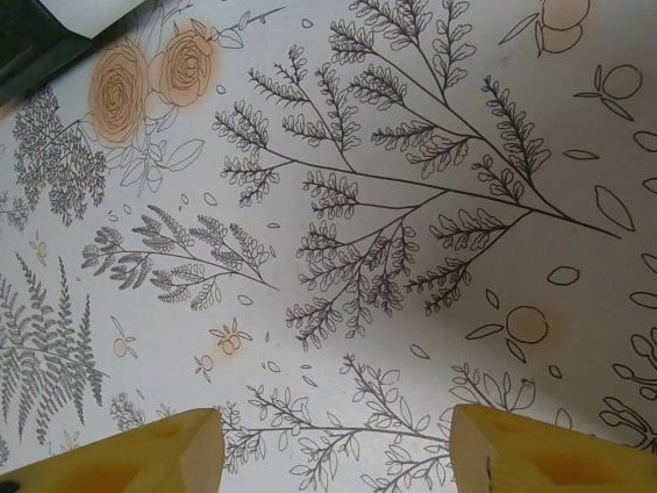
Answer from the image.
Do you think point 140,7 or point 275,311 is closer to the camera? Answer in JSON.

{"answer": "point 275,311"}

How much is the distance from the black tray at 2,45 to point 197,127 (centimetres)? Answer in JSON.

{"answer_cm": 7.3}

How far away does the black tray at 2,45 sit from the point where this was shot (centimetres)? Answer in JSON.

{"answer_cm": 15.8}

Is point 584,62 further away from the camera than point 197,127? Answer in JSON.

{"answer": false}

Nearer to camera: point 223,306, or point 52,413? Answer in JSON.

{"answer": "point 223,306"}

